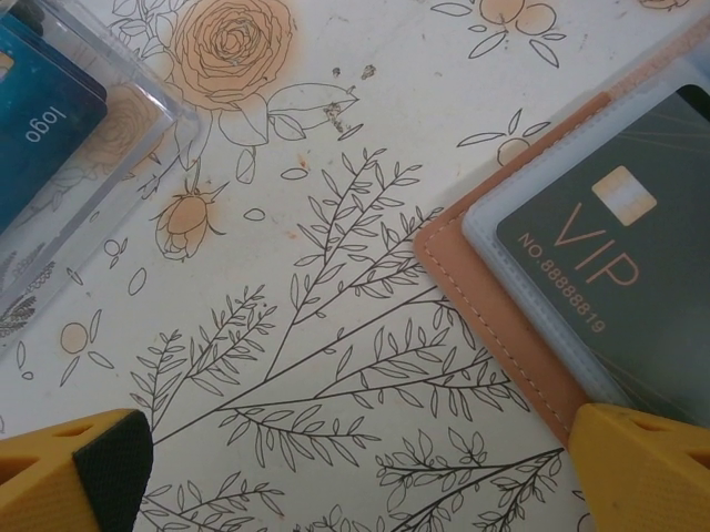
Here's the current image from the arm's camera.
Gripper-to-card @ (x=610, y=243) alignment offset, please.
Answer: 5.3 centimeters right, 3.7 centimeters up.
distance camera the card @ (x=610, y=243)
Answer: 9.1 centimeters.
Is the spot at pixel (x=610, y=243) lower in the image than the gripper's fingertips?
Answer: No.
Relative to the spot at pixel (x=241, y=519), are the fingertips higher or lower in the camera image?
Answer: Higher.
